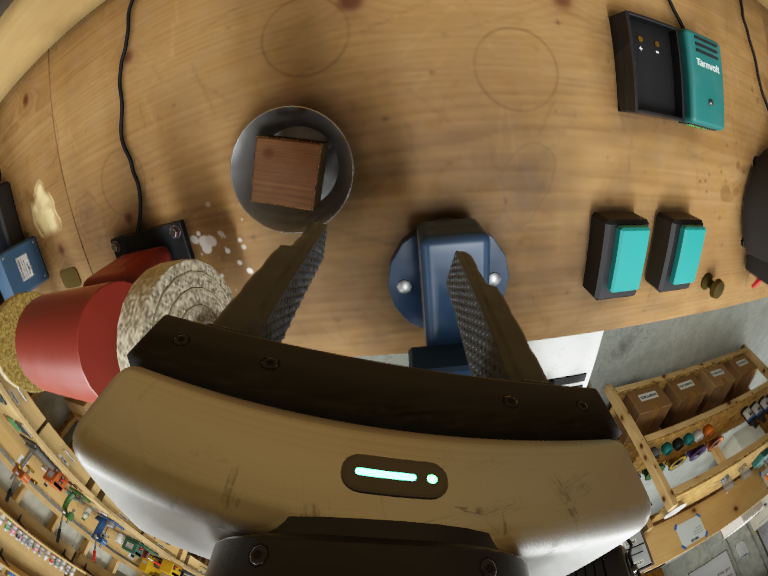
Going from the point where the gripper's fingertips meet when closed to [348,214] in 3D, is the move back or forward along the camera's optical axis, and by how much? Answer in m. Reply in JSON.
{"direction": "forward", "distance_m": 0.172}

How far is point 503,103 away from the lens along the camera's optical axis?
1.016 feet

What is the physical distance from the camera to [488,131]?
326 millimetres

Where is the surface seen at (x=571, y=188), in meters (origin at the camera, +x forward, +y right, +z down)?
(0.347, 0.230, -0.122)

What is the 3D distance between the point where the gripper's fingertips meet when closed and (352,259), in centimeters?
20.2

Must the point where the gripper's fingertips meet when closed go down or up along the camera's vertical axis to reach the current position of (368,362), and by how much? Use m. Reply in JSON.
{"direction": "down", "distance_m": 0.039}

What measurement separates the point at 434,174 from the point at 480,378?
1.025 ft

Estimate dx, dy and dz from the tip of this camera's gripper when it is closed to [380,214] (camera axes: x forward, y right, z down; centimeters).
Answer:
(17.0, -0.7, -6.4)

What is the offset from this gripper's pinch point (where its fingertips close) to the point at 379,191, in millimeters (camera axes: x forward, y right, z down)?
(158, -8, -88)

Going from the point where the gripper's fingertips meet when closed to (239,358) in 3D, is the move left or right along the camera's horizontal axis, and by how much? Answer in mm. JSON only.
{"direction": "left", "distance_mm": 36}

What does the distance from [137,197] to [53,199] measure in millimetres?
246

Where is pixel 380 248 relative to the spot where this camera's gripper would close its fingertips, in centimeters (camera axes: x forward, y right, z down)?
(18.9, -0.7, -2.6)

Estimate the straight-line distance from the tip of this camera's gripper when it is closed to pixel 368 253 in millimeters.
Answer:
195

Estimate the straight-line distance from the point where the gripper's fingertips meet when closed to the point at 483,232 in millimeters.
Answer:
136

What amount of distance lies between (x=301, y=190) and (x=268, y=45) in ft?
0.60

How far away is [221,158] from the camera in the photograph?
349 mm

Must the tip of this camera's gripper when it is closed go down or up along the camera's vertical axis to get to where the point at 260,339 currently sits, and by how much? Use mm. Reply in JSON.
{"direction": "down", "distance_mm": 34}

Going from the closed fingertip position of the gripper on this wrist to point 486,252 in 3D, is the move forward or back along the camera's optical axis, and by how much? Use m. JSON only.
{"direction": "forward", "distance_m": 0.097}

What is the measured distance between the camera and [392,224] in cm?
38.2

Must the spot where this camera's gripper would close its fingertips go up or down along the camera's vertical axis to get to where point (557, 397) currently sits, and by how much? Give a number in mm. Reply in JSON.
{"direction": "down", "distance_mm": 51}
